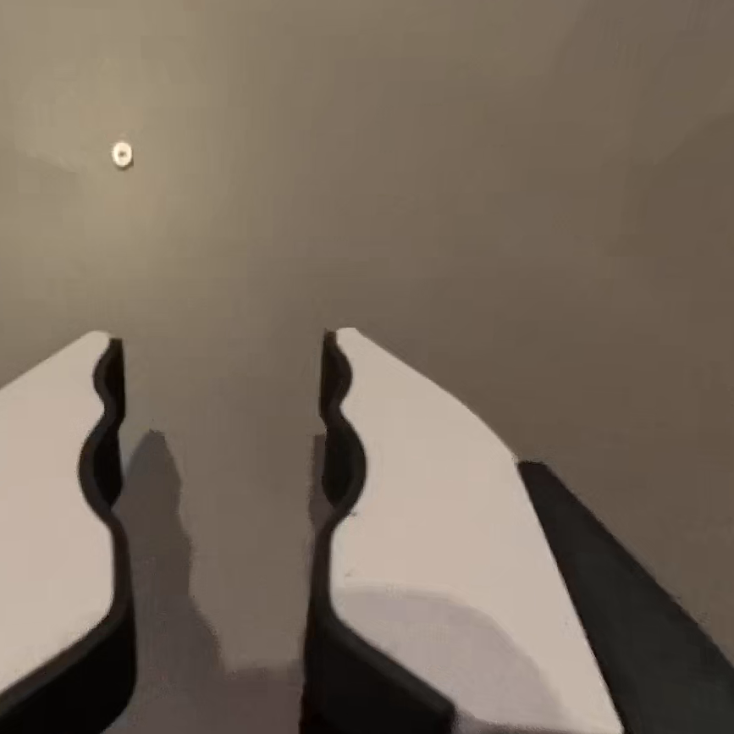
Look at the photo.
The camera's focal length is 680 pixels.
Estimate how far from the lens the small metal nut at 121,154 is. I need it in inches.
7.4
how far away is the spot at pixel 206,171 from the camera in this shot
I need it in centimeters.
19.5
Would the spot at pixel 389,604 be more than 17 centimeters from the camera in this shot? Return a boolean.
False
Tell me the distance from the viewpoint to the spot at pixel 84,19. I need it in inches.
7.4
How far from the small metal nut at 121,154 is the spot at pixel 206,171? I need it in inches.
1.0
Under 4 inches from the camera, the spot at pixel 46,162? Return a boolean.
False
